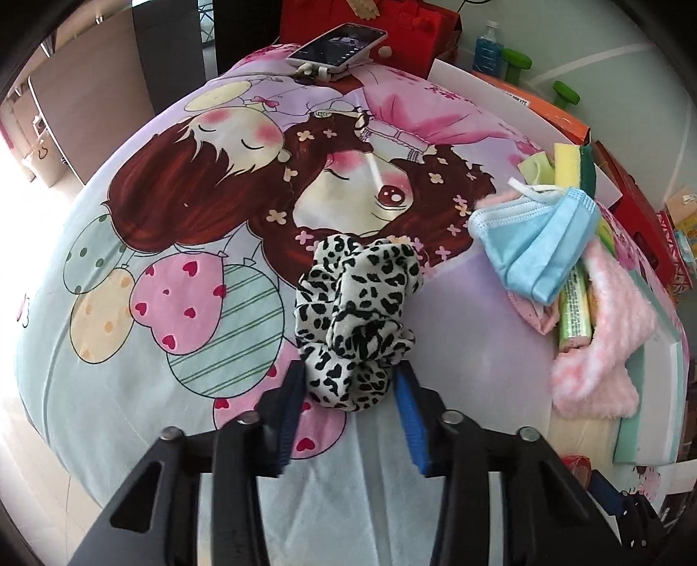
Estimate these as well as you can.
<question>checking depth order, the surface at [396, 481] or the surface at [471, 343] nearer the camera?</question>
<answer>The surface at [396, 481].</answer>
<question>Distance of the surface at [324, 279] from the lens?</question>
<answer>11.0 centimetres.</answer>
<question>i need the depth for the surface at [542, 429]</question>
<answer>12.7 centimetres.</answer>
<question>Tell me how far into the scene the surface at [324, 473] sits, measured from the camera.</question>
<answer>10.9 centimetres.</answer>
<question>In terms of depth, which comes first from the camera: the surface at [519, 469] or the surface at [153, 375]?</question>
<answer>The surface at [519, 469].</answer>
